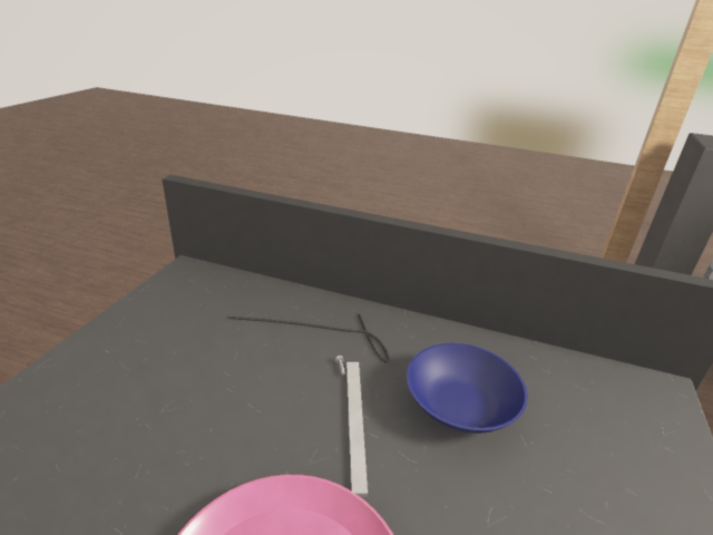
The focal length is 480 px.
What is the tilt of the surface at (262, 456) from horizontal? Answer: ~0 degrees
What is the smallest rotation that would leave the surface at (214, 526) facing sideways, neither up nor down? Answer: ~56 degrees
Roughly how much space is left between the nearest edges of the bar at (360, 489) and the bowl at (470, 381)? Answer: ~54mm
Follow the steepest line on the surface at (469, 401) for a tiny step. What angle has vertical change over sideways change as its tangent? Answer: ~0 degrees
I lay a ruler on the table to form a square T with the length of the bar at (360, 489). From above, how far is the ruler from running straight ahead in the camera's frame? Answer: ~87 degrees
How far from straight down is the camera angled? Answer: ~59 degrees
